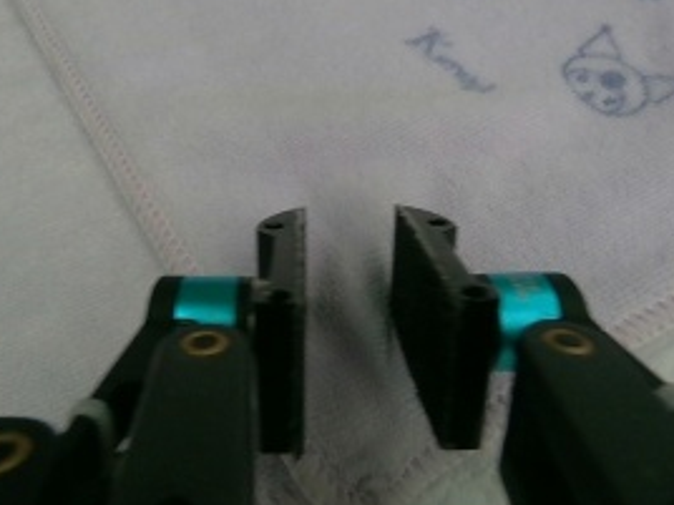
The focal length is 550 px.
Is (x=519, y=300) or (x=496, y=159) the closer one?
(x=519, y=300)

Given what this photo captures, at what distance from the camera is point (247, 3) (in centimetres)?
17.9

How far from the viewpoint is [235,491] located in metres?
0.05

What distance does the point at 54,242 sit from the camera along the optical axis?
0.14 metres

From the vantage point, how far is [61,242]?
140 millimetres

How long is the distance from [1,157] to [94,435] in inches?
4.98

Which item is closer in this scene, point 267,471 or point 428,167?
point 267,471

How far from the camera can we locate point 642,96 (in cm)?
15.8

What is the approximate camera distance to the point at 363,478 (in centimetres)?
9.7

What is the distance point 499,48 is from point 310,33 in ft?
0.19

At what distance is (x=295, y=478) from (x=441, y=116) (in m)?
0.10

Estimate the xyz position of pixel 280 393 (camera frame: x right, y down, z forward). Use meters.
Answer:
(-0.008, 0.020, 0.079)

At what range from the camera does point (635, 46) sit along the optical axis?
16.6cm

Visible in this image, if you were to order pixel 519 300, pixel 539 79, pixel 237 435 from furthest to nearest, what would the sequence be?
pixel 539 79 → pixel 519 300 → pixel 237 435

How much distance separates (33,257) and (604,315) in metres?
0.14

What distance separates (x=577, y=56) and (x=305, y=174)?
9.0cm

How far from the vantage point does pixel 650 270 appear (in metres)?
0.13

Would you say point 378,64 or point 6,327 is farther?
point 378,64

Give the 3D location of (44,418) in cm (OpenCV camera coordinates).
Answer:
(-5.7, 3.2, 10.2)

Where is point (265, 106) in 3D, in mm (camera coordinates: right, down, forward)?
(-21, -43, 159)

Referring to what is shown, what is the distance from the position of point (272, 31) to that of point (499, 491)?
0.473 feet

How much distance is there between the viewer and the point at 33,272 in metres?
0.14

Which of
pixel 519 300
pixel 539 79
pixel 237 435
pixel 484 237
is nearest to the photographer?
pixel 237 435
